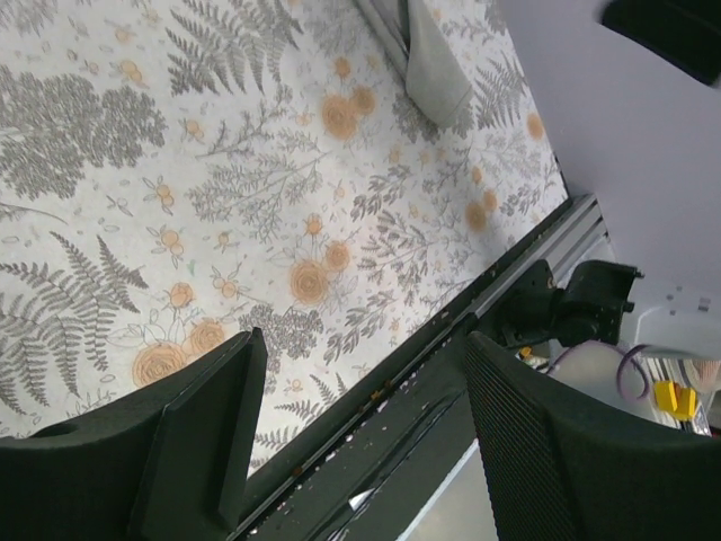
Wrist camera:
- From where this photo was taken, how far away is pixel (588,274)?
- 53.4 centimetres
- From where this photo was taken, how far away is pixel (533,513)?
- 8.5 centimetres
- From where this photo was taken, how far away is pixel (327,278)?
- 45.8 centimetres
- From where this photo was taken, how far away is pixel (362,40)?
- 52.0 centimetres
